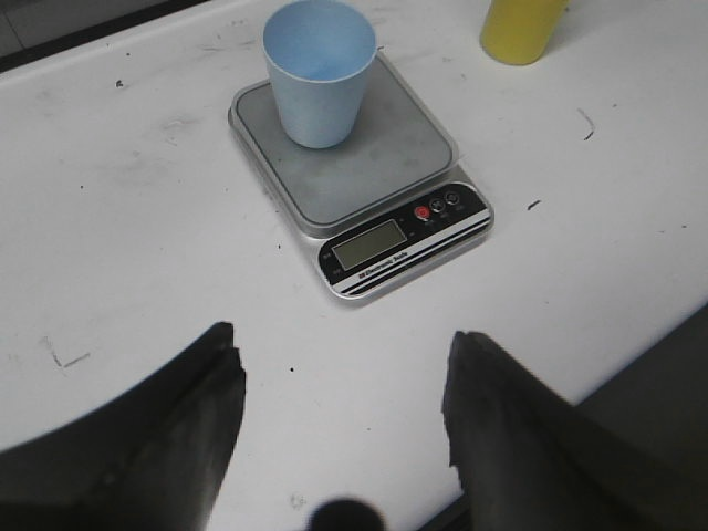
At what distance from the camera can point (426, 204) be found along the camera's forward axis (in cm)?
42.0

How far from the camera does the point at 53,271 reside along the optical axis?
1.295 feet

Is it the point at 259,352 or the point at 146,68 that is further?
the point at 146,68

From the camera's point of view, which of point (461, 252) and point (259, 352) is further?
point (461, 252)

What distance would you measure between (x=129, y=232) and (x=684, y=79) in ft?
1.757

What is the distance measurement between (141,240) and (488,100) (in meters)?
0.330

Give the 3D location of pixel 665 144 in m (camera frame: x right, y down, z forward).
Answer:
(0.283, -0.088, 0.498)

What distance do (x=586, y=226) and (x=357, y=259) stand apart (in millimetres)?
197

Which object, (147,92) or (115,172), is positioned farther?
(147,92)

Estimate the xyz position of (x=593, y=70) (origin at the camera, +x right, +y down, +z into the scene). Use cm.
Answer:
(23.5, -16.8, 53.8)

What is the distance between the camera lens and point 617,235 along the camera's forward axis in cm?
44.6

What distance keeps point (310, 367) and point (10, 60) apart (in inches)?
15.13

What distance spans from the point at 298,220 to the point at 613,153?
295 mm

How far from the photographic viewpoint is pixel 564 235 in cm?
44.2

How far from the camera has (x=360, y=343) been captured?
385mm

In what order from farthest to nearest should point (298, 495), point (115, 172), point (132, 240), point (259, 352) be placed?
point (115, 172) → point (132, 240) → point (259, 352) → point (298, 495)

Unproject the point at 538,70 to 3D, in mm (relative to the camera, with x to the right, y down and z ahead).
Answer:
(179, -167, 533)

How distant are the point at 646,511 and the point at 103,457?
6.4 cm

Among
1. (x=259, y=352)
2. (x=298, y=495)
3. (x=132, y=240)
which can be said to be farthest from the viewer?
(x=132, y=240)

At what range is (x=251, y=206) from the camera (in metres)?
0.434

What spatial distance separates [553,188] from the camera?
46.4 centimetres

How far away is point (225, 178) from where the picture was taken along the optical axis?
445 mm

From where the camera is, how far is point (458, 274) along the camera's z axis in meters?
0.417
